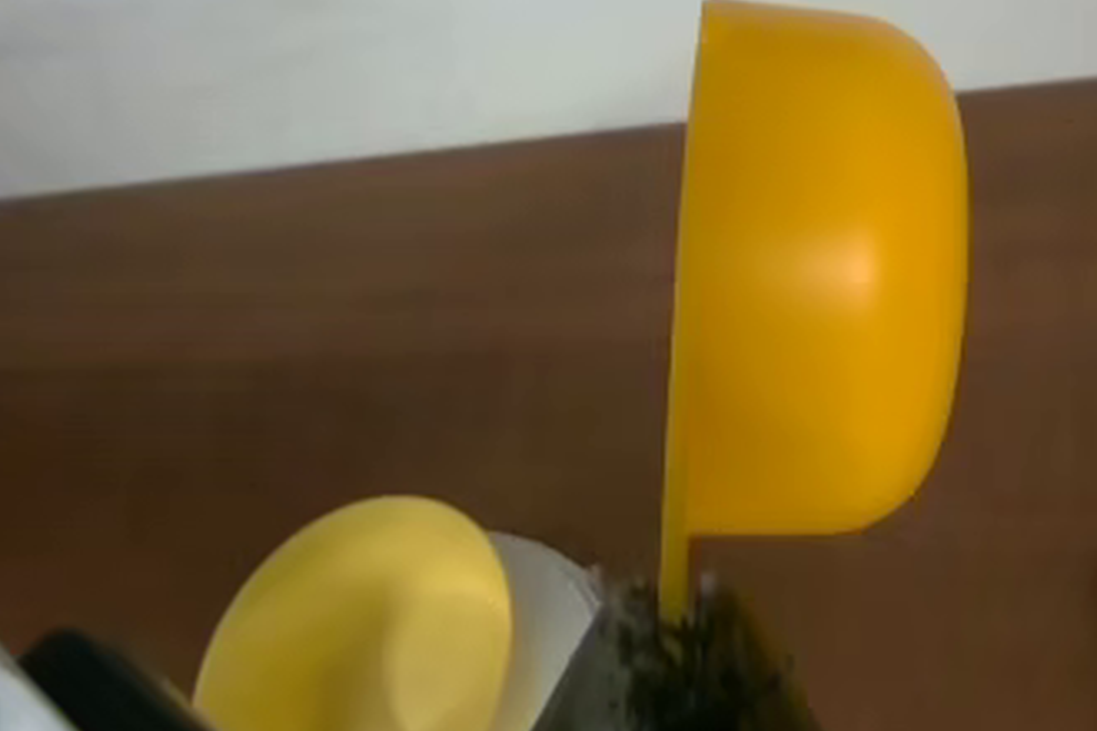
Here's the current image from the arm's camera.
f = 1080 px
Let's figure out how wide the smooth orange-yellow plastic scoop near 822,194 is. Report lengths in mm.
27
